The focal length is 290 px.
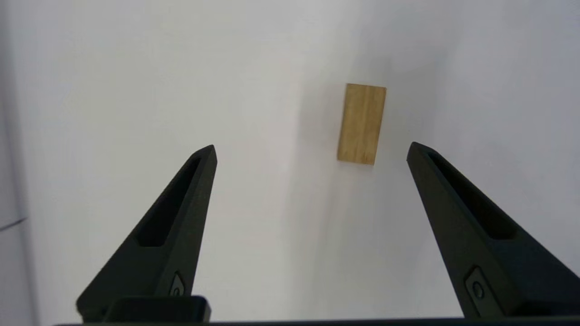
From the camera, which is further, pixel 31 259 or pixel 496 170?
pixel 31 259

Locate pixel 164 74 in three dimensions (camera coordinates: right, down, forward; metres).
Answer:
(-0.119, -0.085, 0.265)

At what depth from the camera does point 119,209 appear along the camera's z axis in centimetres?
31.0

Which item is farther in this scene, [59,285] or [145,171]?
[59,285]

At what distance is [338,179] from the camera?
263 millimetres

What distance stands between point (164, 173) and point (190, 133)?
52 mm

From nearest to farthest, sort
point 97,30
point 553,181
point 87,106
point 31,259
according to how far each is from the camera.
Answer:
point 553,181
point 97,30
point 87,106
point 31,259

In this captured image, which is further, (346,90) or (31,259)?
(31,259)

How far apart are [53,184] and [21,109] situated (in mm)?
83

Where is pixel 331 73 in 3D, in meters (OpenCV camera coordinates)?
(0.031, -0.078, 0.241)

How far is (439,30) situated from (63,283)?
48.0 cm

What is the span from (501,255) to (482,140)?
0.197 meters

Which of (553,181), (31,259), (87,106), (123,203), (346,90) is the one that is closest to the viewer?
(346,90)

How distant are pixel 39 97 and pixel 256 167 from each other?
234 mm

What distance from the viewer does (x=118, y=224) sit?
31.5 centimetres

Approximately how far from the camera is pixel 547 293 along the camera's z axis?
0.063 meters

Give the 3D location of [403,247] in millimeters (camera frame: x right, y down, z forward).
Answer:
(101, 74, 269)

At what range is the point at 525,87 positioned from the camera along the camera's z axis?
221 mm

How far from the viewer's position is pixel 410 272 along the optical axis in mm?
274

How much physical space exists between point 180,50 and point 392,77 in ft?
0.603

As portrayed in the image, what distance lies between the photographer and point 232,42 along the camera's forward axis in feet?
0.816

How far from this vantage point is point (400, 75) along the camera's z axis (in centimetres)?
23.3

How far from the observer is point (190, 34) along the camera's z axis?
0.828 feet
